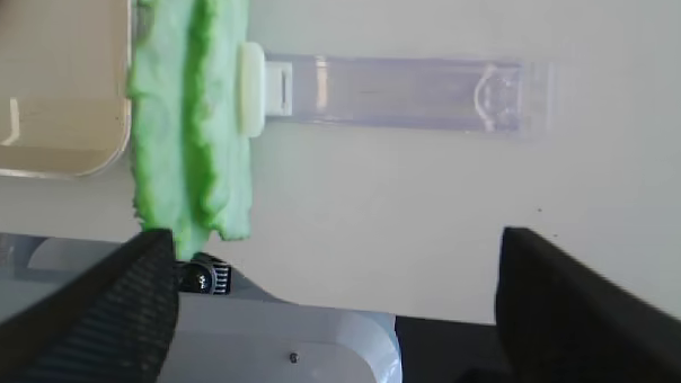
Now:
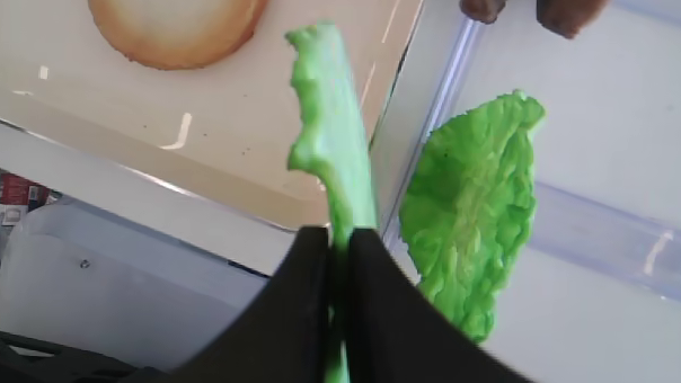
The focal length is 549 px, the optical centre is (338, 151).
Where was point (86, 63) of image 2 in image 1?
out of view
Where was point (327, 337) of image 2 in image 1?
on the gripper
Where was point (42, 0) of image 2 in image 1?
out of view
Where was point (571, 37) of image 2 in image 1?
out of view
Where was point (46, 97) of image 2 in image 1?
out of view
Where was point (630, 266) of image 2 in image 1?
[435, 112]
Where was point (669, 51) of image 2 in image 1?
out of view
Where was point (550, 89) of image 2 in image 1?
out of view
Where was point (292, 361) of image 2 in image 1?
on the gripper
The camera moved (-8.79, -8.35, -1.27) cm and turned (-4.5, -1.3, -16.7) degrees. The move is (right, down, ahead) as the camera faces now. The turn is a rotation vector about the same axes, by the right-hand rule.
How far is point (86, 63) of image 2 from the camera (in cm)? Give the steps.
Match in image 1: out of view, so can't triangulate
Depth by eye ≈ 30.3 cm
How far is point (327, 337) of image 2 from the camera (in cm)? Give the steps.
Match in image 1: it moves with the camera, so can't triangulate
Depth by eye ≈ 10.9 cm
